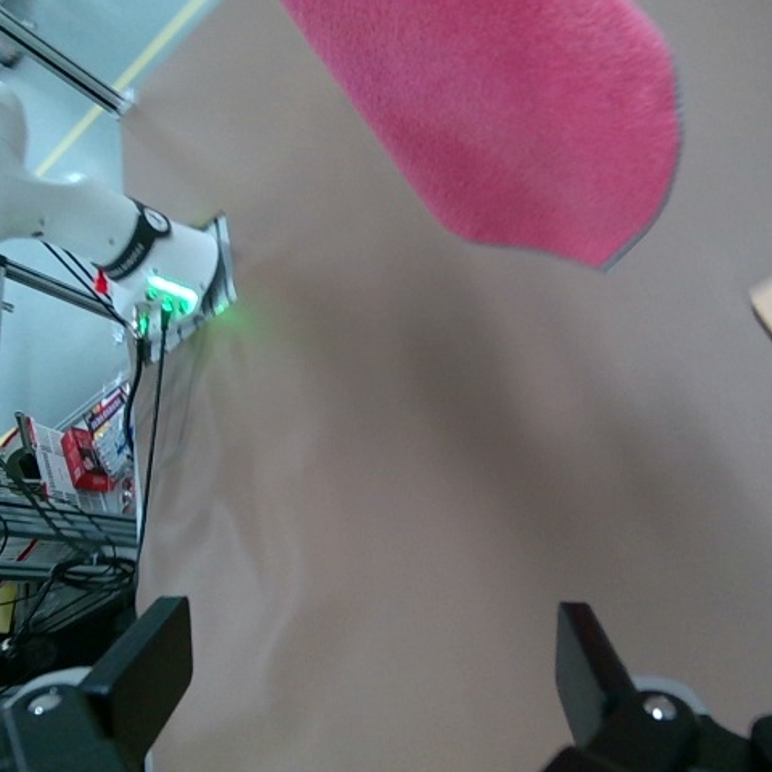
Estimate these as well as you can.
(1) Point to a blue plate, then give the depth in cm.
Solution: I can't find the blue plate in this picture.
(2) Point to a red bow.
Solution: There isn't a red bow in this view.
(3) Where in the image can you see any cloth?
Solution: 515,113
